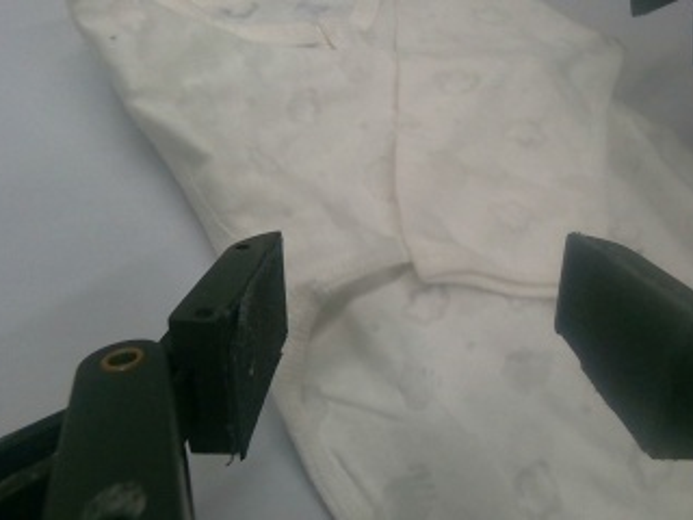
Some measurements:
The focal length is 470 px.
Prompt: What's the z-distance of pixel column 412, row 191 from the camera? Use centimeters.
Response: 17.9cm

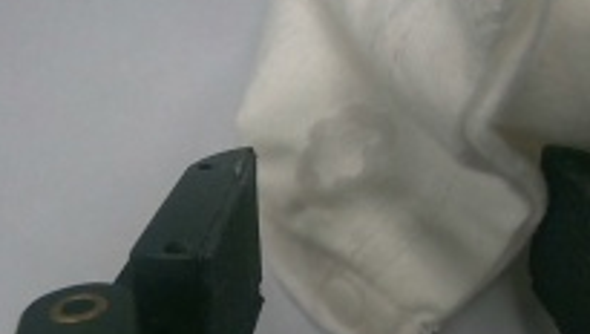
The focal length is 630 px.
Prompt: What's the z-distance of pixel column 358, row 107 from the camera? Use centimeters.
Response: 11.5cm

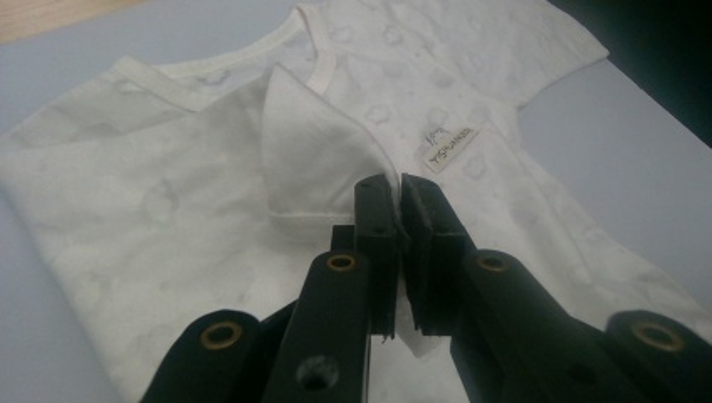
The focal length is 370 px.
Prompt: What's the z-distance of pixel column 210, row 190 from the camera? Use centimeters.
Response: 16.5cm

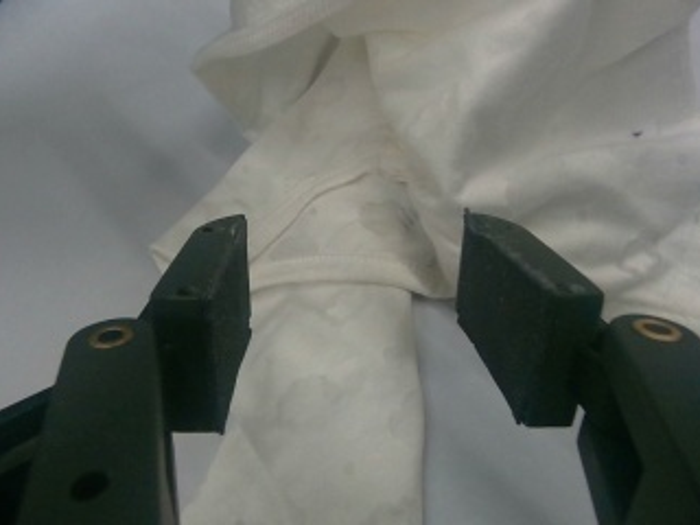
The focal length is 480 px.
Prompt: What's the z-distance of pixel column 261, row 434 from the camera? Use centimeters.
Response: 15.6cm

